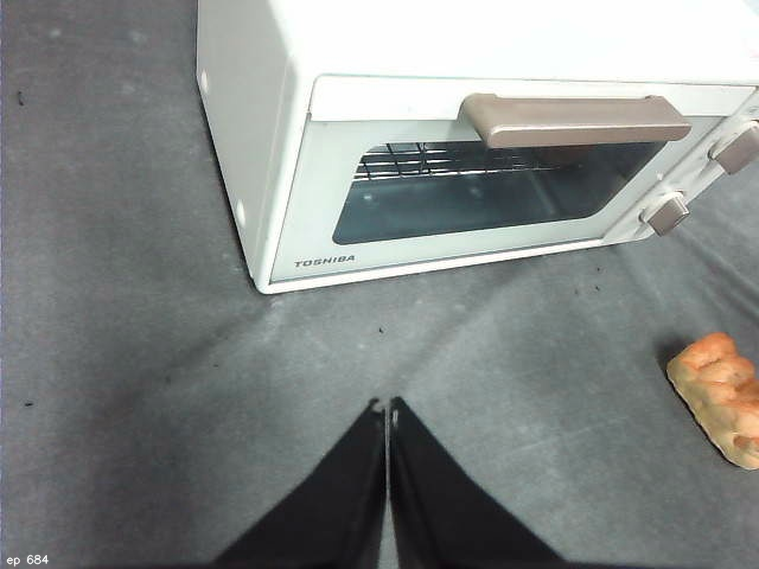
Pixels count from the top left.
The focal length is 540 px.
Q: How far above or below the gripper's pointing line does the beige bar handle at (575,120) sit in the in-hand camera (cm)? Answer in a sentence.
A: In the tool frame, the up-or-down offset from the tool line to the beige bar handle at (575,120) is 5.5 cm up.
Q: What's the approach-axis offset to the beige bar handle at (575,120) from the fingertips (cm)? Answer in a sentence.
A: Measured along the approach axis, the fingertips are short of the beige bar handle at (575,120) by 16.3 cm.
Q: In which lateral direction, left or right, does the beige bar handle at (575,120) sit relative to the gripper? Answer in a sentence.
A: Compared with the jaws, the beige bar handle at (575,120) is off to the right.
